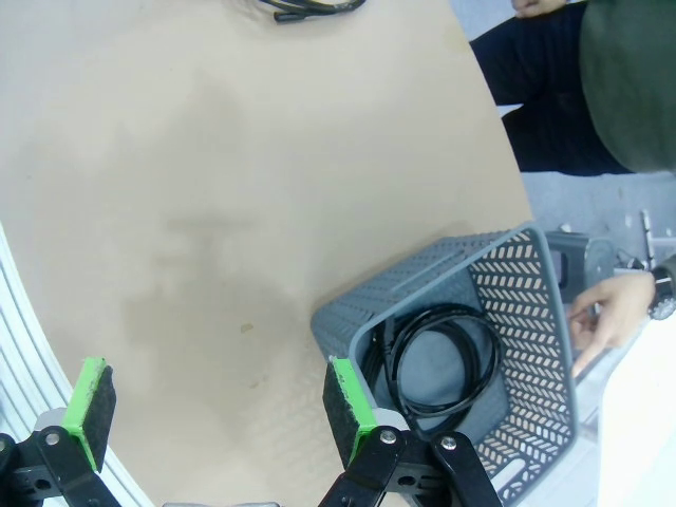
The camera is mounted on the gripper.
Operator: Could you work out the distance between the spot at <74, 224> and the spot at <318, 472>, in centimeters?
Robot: 35.8 centimeters
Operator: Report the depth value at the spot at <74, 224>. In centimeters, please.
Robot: 29.2 centimeters
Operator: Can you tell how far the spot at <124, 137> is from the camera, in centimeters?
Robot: 30.5 centimeters
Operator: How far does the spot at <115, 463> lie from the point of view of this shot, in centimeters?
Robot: 30.5 centimeters
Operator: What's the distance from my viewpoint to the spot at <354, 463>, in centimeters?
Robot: 8.3 centimeters
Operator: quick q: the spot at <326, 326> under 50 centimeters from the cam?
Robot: yes
